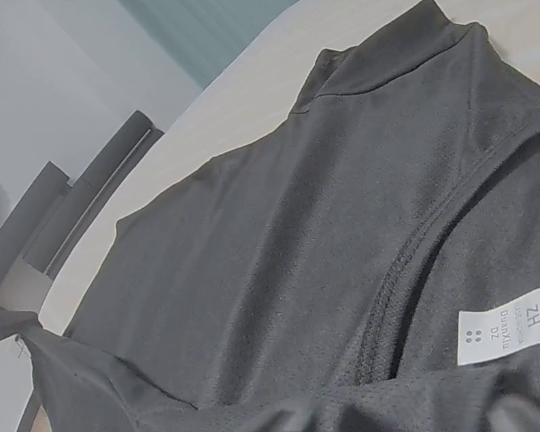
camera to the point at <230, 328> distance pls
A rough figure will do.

approx. 7in

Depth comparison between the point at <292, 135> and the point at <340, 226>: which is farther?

the point at <292, 135>

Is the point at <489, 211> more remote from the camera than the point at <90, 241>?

no

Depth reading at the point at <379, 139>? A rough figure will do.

approx. 8in

